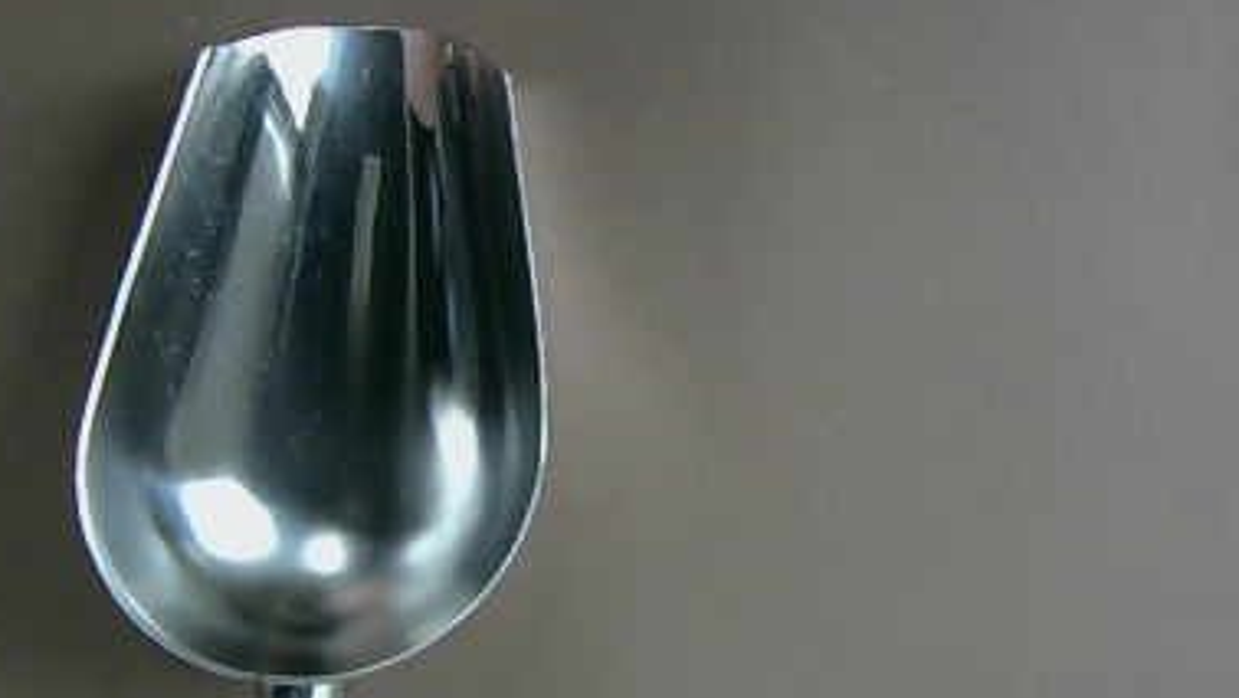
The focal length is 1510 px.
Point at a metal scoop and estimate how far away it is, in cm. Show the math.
Location: (316, 404)
Opposite edges: (81, 503), (465, 615)
Apparent span = sqrt((465 - 81)^2 + (615 - 503)^2) = 400 px
True span: about 8.5 cm
Distance from the camera = focal length * true span / apparent span = 1510 * 8.5 / 400 = 32.1 cm
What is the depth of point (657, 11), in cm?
36.1
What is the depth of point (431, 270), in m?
0.35
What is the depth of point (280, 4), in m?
0.36
